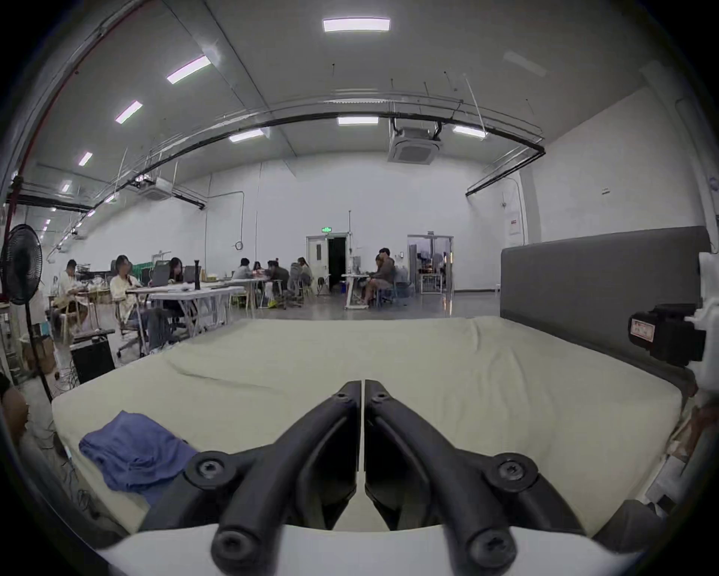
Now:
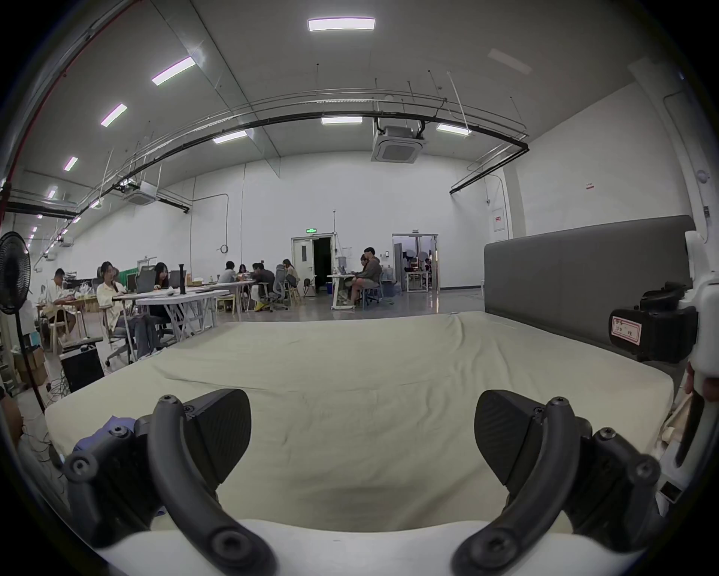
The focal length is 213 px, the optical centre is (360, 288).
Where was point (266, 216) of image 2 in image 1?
[281, 214]
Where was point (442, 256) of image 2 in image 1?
[457, 259]
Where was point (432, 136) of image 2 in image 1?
[448, 138]
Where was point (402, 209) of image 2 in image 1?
[418, 211]
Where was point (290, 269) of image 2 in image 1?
[305, 267]
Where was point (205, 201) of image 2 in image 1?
[220, 199]
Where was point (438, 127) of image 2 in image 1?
[455, 129]
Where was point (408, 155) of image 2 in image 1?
[424, 156]
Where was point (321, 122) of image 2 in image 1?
[338, 122]
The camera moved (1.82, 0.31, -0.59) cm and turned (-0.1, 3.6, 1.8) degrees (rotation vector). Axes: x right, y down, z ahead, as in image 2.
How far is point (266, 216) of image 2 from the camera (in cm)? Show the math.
In image 1: (281, 214)
Lens distortion: too large to triangulate
Depth by eye ~ 687.1 cm
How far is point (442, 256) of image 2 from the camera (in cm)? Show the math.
In image 1: (457, 259)
Lens distortion: too large to triangulate
Depth by eye ~ 745.9 cm
